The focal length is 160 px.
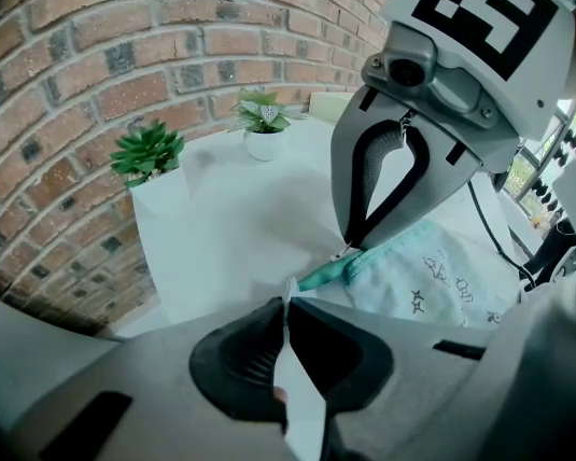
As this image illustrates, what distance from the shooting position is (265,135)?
0.585ft

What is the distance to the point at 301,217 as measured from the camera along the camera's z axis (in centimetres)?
16.1

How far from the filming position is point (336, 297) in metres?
0.113

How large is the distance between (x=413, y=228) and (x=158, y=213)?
0.255 metres

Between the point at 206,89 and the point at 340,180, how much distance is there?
0.291m

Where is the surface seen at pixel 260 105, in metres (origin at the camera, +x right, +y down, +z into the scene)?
(-0.033, -0.151, 0.162)

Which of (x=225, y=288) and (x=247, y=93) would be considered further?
(x=247, y=93)

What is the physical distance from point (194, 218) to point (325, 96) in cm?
42.9

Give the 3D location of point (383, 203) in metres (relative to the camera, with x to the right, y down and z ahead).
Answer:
(0.065, -0.018, 0.101)

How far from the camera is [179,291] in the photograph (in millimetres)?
107

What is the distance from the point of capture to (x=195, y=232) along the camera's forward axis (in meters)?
0.140

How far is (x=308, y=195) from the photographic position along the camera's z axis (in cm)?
18.1

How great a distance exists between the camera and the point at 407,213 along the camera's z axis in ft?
0.301

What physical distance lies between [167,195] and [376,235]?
18.5 centimetres

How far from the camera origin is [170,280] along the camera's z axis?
0.364 feet

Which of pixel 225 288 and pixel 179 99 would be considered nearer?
pixel 225 288

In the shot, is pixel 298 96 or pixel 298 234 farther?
pixel 298 96

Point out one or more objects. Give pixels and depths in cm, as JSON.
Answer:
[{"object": "printed pouch", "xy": [421, 284], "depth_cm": 9.6}]
